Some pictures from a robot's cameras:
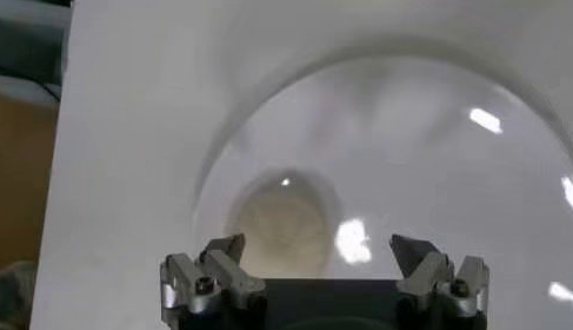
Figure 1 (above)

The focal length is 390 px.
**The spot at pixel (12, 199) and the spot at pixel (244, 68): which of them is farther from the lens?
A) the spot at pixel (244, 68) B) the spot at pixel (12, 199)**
B)

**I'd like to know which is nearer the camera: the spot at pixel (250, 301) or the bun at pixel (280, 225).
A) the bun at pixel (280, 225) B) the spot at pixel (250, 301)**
B)

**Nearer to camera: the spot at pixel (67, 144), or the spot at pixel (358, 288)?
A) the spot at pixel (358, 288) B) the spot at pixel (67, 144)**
A)

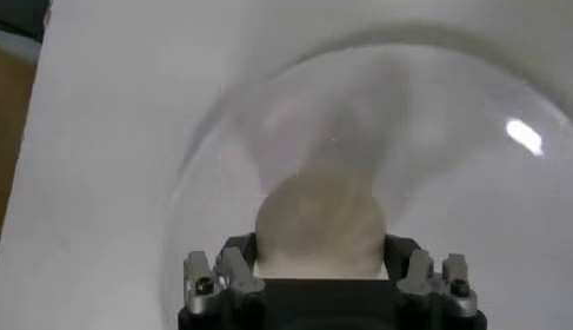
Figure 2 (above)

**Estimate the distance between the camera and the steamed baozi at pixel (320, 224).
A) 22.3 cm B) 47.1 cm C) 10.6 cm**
A)

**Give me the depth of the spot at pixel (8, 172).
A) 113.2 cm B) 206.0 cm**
A)

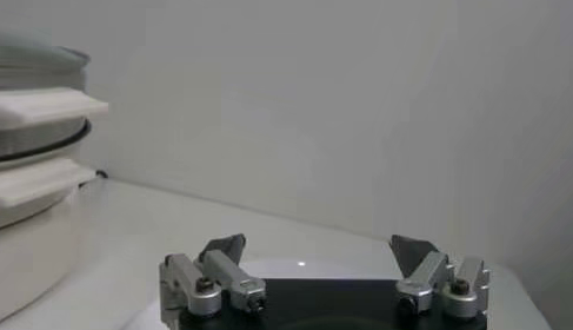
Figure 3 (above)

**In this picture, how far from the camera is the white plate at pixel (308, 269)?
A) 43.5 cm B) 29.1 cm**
A)

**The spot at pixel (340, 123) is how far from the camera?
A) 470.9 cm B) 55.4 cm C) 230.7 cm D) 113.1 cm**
B)

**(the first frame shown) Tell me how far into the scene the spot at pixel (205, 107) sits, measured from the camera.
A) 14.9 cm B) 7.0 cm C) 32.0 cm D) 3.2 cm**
C)

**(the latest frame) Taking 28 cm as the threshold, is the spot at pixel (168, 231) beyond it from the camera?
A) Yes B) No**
A)

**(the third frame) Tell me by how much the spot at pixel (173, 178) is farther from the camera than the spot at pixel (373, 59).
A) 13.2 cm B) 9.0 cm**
A)

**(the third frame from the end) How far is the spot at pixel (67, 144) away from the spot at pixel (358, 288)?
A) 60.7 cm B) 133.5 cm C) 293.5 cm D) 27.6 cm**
D)

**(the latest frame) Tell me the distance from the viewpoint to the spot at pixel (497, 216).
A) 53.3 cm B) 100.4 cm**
A)

